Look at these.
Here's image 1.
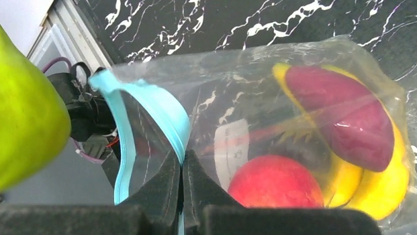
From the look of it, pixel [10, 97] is 11.0 centimeters from the camera.
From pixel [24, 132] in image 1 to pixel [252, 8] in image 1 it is 33.9 centimeters.
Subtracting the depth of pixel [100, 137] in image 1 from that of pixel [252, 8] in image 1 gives -12.5 centimeters.
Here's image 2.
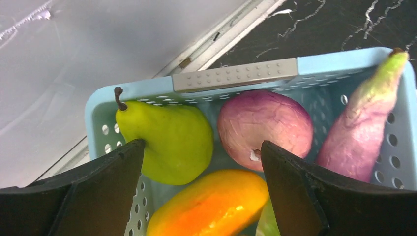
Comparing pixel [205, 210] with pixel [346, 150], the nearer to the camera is pixel [346, 150].
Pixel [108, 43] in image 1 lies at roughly 52.2 centimeters from the camera.
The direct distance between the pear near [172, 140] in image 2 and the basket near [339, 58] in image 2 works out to 11.8 centimeters.
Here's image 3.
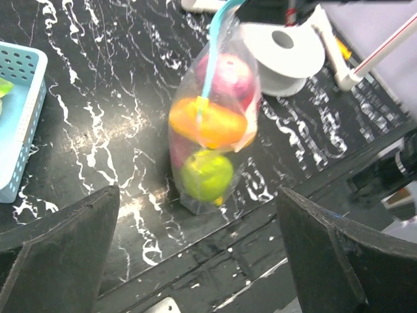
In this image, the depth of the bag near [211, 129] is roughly 32.2 centimeters.
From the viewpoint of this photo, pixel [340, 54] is 71.0 centimeters away.
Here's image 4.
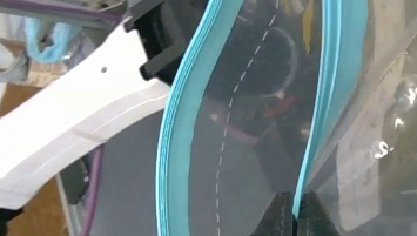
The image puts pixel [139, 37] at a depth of 40.1 centimeters.
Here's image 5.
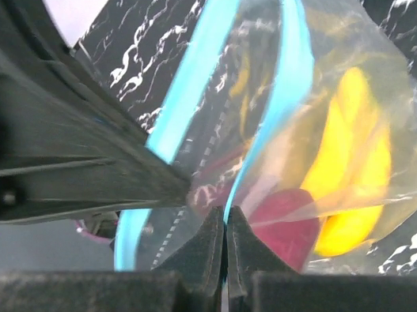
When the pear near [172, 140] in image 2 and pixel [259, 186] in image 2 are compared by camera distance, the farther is pixel [259, 186] in image 2.
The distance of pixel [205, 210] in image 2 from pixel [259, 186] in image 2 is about 4.9 centimeters.
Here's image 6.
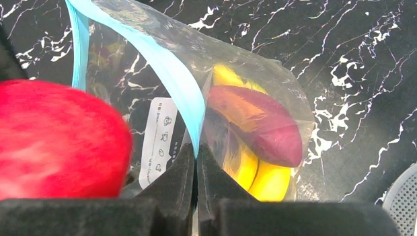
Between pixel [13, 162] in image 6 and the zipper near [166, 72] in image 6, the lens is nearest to pixel [13, 162] in image 6.
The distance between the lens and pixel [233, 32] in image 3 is 37.8 centimeters.
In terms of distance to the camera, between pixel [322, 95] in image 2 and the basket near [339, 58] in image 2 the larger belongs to pixel [322, 95] in image 2.
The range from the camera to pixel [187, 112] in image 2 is 16.6 centimeters.
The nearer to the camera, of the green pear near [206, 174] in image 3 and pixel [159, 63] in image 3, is the green pear near [206, 174] in image 3.
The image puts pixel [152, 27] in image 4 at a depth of 40.5 centimeters.
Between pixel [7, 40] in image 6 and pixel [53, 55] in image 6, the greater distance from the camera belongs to pixel [53, 55] in image 6.
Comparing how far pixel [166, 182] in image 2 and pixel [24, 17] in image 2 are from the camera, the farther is pixel [166, 182] in image 2.
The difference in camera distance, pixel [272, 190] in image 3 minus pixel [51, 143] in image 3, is 9.1 centimeters.
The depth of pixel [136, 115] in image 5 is 53.2 centimeters.
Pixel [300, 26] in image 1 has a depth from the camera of 35.5 centimeters.
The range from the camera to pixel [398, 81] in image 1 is 30.5 centimeters.
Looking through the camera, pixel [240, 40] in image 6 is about 38.7 centimeters away.
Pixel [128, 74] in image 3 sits 51.6 centimeters from the camera.
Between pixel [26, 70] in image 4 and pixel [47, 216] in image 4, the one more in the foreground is pixel [26, 70] in image 4.
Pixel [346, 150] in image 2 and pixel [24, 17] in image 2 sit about 19.6 centimeters from each other.
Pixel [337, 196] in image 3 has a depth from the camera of 55.5 centimeters.
